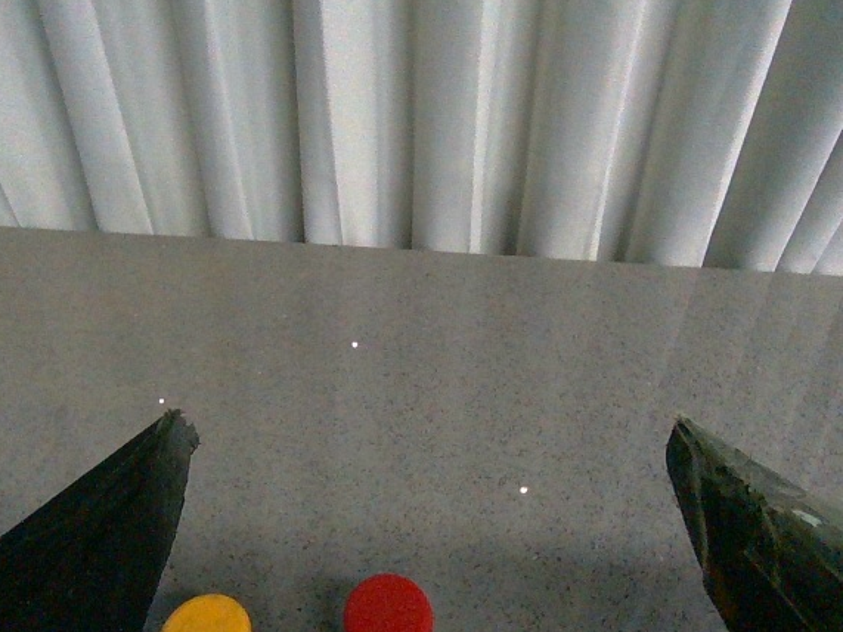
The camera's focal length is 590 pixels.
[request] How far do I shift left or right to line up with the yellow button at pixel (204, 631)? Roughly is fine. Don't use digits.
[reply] left: seventy-eight millimetres
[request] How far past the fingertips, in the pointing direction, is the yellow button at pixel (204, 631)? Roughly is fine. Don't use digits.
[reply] sixty-seven millimetres
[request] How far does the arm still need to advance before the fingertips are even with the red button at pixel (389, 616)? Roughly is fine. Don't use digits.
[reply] seventy-one millimetres
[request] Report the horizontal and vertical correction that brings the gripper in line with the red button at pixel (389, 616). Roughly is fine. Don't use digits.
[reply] left: one millimetre, down: one hundred sixty-five millimetres
